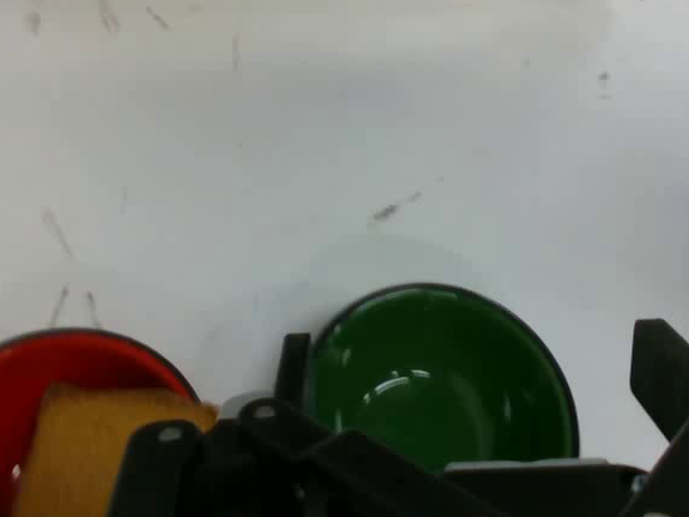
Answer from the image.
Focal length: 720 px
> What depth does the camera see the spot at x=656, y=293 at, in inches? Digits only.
20.3
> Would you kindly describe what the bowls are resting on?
A flat white surface
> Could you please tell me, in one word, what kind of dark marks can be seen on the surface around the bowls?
Scuffs
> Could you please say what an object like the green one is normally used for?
Holding or serving food
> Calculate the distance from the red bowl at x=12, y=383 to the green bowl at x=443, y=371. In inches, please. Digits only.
9.9
